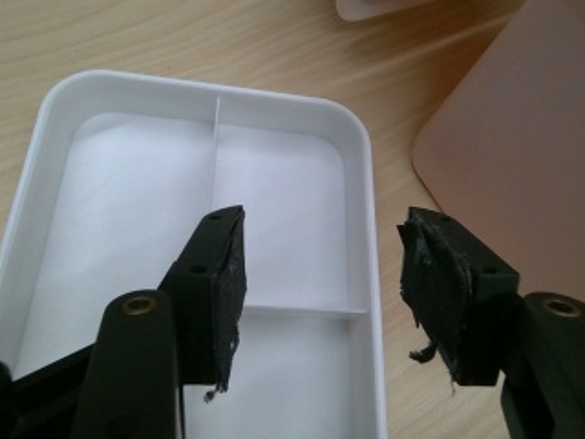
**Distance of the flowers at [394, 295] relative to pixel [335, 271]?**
Not found

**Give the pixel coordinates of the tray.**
[207, 86]

